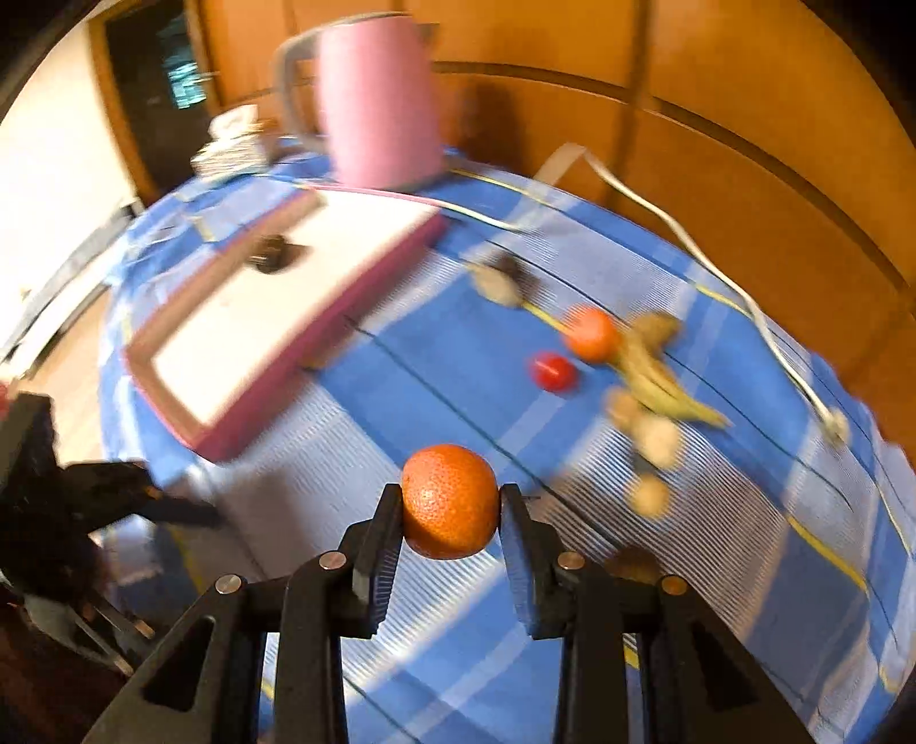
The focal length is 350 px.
**Question:** Suppose a depth sensor's output is colored so far things are bright and near things are dark. Which of the orange at pixel 450,489 or the pink kettle shows up brighter?
(A) the pink kettle
(B) the orange
**Answer:** (A) the pink kettle

**Question:** Stretching a string straight from the camera to each, which of the orange at pixel 450,489 or the pink kettle needs less string?
(A) the pink kettle
(B) the orange
**Answer:** (B) the orange

**Question:** Using screen coordinates where y increases downward, is the dy needed to move a cursor from the pink kettle to the orange at pixel 450,489 positive or negative?
(A) negative
(B) positive
**Answer:** (B) positive

